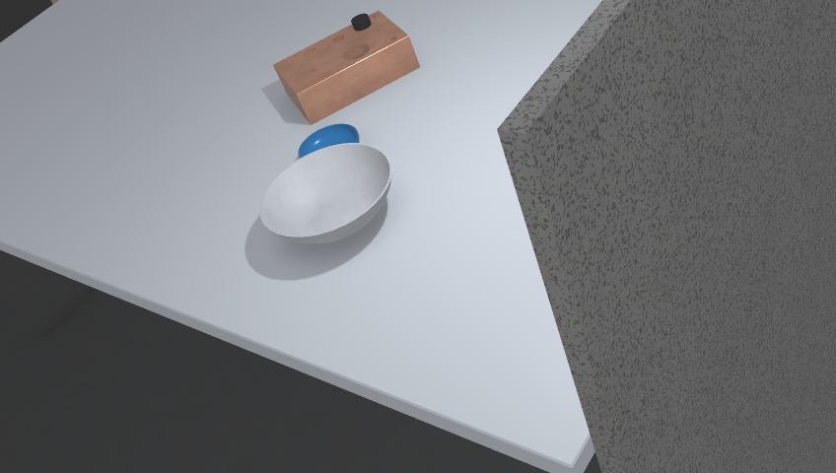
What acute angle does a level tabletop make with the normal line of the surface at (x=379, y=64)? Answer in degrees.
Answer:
0
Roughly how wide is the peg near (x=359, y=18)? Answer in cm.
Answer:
3.0
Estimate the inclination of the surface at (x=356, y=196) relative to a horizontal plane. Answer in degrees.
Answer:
5
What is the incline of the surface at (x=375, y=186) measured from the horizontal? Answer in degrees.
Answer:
40
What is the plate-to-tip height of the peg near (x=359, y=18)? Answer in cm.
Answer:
1.4
